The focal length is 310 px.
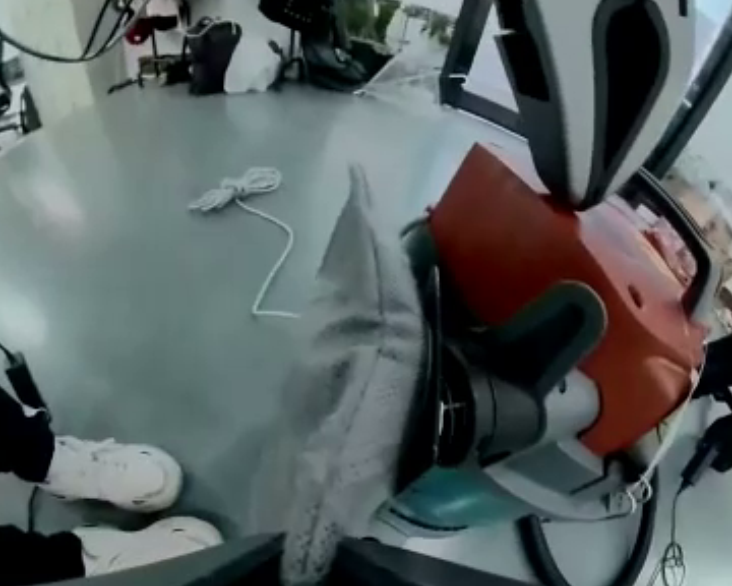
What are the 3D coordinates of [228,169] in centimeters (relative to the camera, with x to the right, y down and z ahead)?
(-40.2, -40.0, 90.5)

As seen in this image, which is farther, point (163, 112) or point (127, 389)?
point (163, 112)

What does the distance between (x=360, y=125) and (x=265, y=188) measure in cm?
75.1

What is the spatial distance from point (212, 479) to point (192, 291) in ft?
1.227

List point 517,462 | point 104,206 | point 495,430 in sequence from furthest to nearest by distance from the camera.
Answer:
1. point 104,206
2. point 517,462
3. point 495,430

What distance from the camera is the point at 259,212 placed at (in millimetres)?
776

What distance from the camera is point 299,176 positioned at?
944 mm

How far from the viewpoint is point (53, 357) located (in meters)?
0.392

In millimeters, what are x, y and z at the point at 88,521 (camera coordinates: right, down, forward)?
(-385, 301, 237)

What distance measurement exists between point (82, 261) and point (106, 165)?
531 mm

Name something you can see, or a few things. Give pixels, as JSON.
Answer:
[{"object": "coiled cord", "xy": [242, 190]}]

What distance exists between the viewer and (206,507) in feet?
1.027

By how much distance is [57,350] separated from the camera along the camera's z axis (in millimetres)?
402

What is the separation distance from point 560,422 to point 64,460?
49.5 centimetres

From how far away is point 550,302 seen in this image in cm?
12.2

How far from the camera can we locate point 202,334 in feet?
1.641

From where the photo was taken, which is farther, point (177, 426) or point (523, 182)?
point (177, 426)

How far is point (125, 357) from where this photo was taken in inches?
17.02
